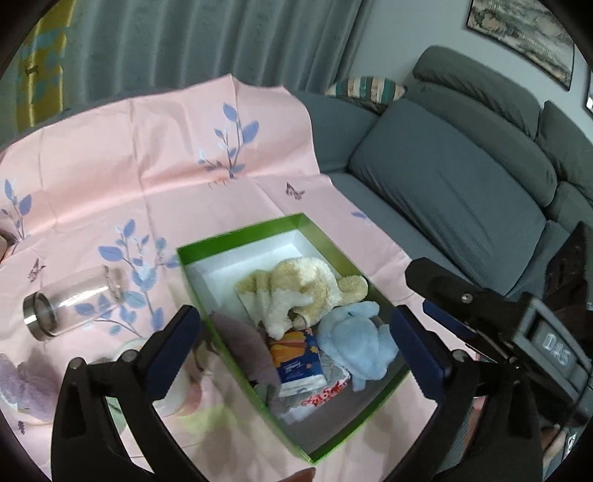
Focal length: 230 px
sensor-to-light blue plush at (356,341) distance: 207 millimetres
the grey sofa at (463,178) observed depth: 495 millimetres
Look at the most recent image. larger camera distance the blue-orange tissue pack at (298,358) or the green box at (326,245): The green box
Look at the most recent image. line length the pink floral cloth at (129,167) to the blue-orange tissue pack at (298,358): 467 millimetres
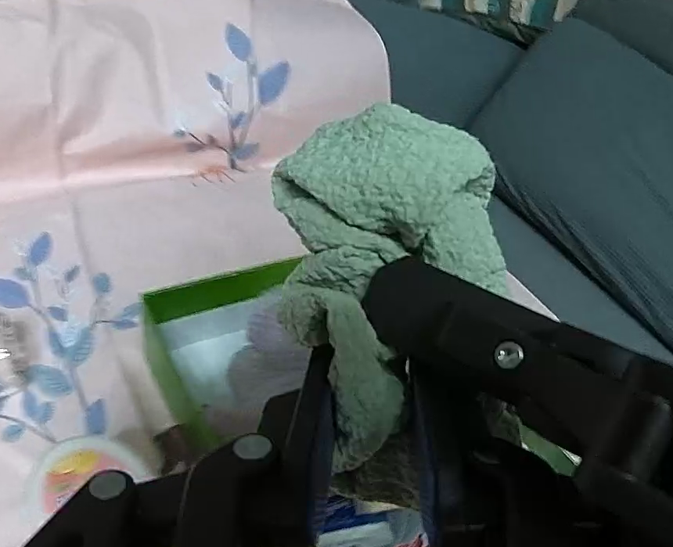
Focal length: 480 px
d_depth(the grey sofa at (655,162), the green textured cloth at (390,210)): 462 millimetres
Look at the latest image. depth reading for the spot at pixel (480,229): 108 millimetres
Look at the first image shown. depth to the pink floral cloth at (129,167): 357 millimetres
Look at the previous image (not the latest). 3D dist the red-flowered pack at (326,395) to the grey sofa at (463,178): 628 millimetres
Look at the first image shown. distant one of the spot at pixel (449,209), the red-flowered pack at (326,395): The spot at pixel (449,209)
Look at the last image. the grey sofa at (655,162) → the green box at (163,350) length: 668 millimetres
